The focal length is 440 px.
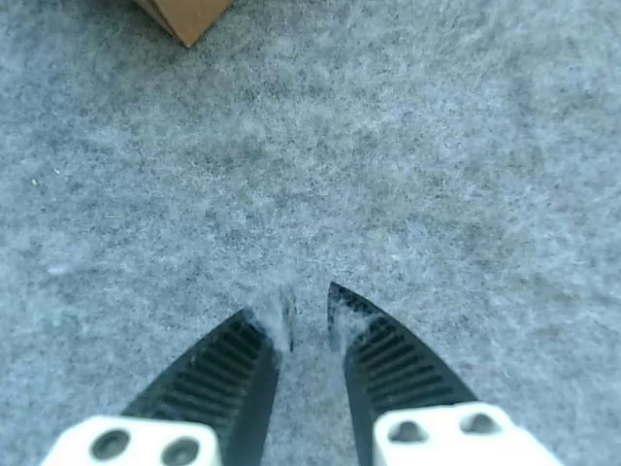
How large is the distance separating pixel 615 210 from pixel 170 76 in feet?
0.470

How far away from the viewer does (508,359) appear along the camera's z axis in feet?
0.418

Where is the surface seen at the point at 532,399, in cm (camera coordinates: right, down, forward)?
(6.3, 4.8, 12.6)

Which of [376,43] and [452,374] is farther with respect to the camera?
[376,43]

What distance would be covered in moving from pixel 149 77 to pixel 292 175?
0.058 meters

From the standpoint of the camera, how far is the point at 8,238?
0.476 feet

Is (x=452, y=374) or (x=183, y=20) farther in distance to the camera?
(x=183, y=20)

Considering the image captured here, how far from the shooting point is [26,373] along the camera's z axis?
14.0cm

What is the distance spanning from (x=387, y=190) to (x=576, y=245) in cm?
5.7

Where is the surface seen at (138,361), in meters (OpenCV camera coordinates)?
(-0.054, 0.041, 0.137)

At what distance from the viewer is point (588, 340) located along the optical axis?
0.126 meters

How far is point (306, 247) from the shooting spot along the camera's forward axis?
13.6 cm

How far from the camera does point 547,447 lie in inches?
4.87

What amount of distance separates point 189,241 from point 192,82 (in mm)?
52

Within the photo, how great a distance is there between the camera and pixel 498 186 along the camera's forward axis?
13.2 centimetres

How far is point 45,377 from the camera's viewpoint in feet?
0.457

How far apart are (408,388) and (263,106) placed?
0.095 meters

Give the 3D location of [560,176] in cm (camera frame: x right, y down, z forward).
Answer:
(7.4, -1.6, 13.0)

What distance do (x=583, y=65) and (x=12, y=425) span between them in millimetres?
210

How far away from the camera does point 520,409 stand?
0.413ft

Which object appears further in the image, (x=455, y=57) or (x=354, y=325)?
(x=455, y=57)
